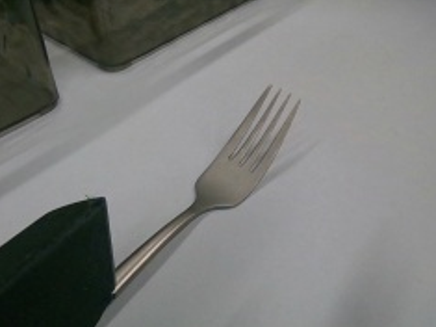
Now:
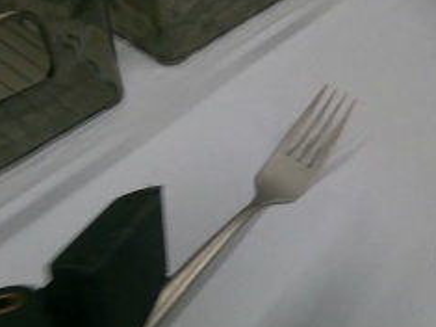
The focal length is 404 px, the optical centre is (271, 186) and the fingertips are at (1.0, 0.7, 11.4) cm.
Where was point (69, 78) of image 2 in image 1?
out of view
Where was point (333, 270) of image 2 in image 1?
[274, 277]
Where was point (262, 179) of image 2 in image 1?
[202, 184]
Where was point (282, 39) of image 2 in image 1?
[232, 47]
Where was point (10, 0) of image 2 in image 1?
out of view
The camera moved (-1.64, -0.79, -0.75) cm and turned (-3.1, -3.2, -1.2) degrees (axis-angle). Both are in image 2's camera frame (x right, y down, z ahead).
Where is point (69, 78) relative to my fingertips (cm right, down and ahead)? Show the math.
In image 1: out of view, so can't triangulate
Depth by eye ≈ 17.9 cm
Right of the camera = (x - centre x) * depth / focal length = (69 - 271) * 17.9 / 404 = -8.9 cm
Down from the camera = (y - centre y) * depth / focal length = (78 - 186) * 17.9 / 404 = -4.8 cm
From the fingertips = (right, down, depth) - fingertips = (-8.9, -4.8, 17.9) - (1.0, 0.7, 11.4) = (-9.9, -5.5, 6.5) cm
If I closed now, would that point be between the fingertips? no
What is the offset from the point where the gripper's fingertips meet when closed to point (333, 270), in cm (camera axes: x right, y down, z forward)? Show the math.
In image 1: (274, 277)
Lens distortion: small
With the camera's turn undone = (274, 277) rotated by (3.1, 3.2, 1.2) degrees = (295, 255)
Shift in x = 295 - 333 = -38 px
Pixels from centre = 295 - 271 = 24 px
Depth = (focal length * move right - pixels from centre * move ahead) / shift = (404 * (-1.64) - 24 * (-0.75)) / (-38) = (-662.56 - (-18)) / (-38) = -644.56 / (-38) = 17.0 cm
Right of the camera = (x - centre x) * depth / focal length = (333 - 271) * 17.0 / 404 = 2.6 cm
Down from the camera = (y - centre y) * depth / focal length = (270 - 186) * 17.0 / 404 = 3.5 cm
From the fingertips = (right, down, depth) - fingertips = (2.6, 3.5, 17.0) - (1.0, 0.7, 11.4) = (1.6, 2.8, 5.6) cm
If I closed now, would that point be between the fingertips? no
